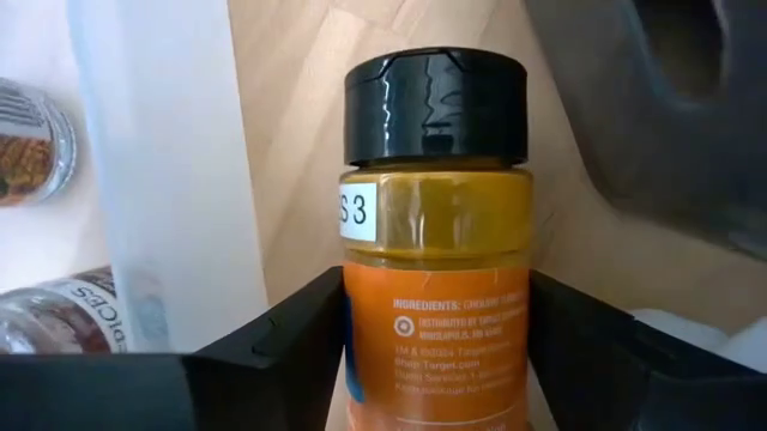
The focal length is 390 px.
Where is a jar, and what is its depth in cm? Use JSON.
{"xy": [438, 186], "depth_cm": 7.6}
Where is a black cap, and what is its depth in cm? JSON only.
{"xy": [435, 97], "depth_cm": 7.6}
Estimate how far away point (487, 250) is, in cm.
7.8
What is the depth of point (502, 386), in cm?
8.2
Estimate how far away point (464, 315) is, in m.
0.078
